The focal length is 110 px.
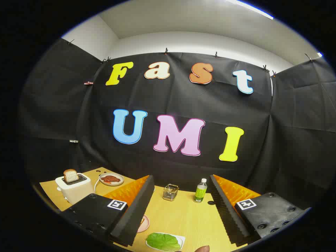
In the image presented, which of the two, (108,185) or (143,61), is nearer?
(108,185)

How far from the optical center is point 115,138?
3.070 ft

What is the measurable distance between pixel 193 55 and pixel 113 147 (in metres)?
1.19

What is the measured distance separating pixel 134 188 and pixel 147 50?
1.38 metres

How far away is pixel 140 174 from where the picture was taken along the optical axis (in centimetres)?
86.6

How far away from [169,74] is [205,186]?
3.130 ft

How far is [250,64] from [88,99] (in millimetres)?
1718

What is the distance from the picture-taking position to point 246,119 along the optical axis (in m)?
0.71

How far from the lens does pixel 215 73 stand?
78.2cm

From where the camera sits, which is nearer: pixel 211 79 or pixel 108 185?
pixel 108 185

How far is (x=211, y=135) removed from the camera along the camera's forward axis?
76.0 centimetres

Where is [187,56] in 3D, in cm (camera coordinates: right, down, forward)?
(14.6, -71.7, 84.5)

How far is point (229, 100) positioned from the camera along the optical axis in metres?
0.75

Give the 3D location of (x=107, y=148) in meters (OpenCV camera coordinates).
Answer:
(-0.584, 0.232, 0.958)

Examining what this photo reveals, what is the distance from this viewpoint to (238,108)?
2.381ft

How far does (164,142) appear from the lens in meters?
0.83

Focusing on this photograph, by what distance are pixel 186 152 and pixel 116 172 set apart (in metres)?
0.71

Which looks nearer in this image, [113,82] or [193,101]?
[193,101]

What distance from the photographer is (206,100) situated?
78.3 cm

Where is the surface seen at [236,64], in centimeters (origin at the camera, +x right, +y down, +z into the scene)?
(58.1, -65.4, 74.2)

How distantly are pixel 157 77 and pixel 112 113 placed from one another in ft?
1.73
